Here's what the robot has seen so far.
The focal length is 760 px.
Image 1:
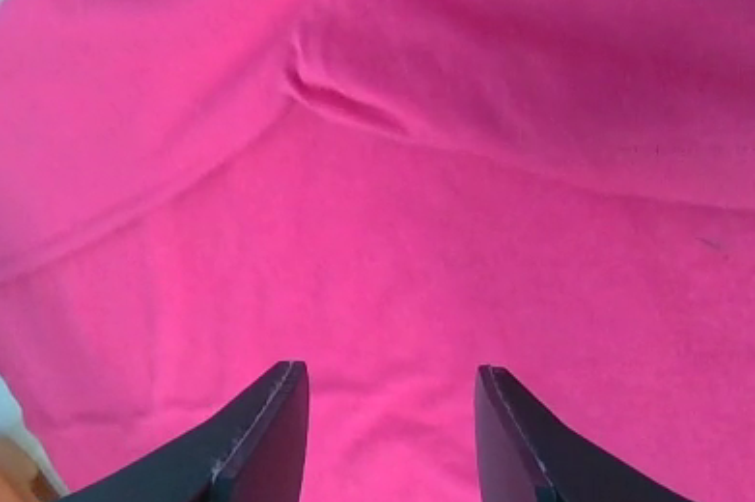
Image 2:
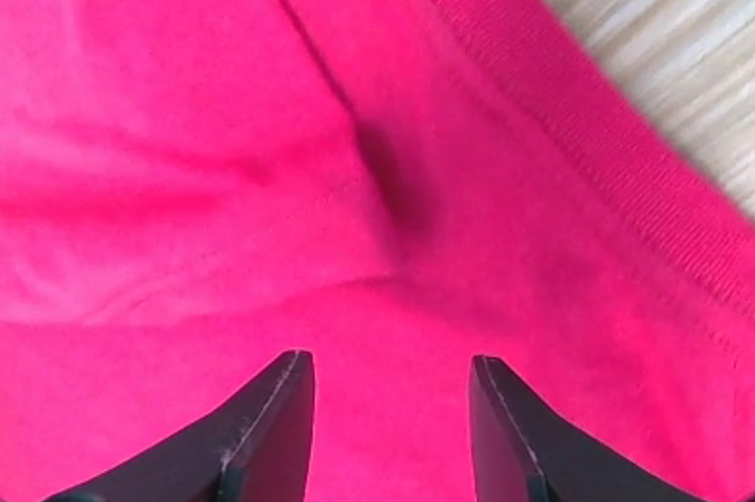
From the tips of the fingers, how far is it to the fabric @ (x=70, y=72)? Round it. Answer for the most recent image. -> Around 5 in to the fabric @ (x=70, y=72).
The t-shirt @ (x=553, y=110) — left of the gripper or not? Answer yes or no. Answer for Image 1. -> no
